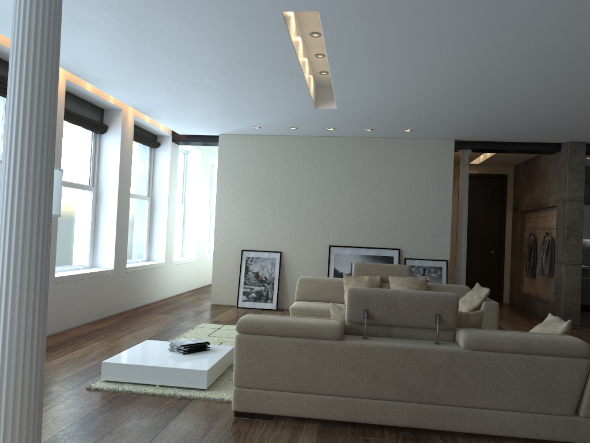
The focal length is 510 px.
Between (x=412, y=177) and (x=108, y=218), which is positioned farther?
(x=412, y=177)

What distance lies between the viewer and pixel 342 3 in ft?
12.2

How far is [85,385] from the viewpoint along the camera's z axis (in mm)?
4176

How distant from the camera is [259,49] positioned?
187 inches

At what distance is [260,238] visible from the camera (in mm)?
8850

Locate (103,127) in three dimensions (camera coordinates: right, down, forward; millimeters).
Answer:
(-2751, -1349, 7361)

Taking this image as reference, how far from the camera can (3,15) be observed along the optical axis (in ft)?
13.8

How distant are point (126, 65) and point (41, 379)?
4266 millimetres

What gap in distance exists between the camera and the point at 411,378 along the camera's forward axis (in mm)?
3439

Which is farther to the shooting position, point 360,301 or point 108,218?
point 108,218

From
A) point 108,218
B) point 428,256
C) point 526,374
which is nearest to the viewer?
point 526,374

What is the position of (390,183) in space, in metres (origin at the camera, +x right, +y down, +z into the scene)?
(1.60, -0.64, 8.59)

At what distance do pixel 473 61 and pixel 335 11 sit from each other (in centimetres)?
165

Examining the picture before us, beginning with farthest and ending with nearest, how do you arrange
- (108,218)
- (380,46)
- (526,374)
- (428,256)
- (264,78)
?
(428,256) > (108,218) > (264,78) > (380,46) > (526,374)

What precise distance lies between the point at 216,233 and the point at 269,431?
5.82 meters

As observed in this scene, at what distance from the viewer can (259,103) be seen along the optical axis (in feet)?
22.1

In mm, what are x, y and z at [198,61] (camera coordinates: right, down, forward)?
(-972, -1610, 5144)

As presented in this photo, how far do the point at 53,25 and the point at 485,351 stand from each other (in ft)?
10.1

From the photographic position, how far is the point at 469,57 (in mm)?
4696

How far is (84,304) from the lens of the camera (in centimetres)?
664

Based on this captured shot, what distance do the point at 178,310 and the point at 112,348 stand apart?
9.05 feet

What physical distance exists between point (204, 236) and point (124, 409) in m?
8.11

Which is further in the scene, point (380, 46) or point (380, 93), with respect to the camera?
point (380, 93)
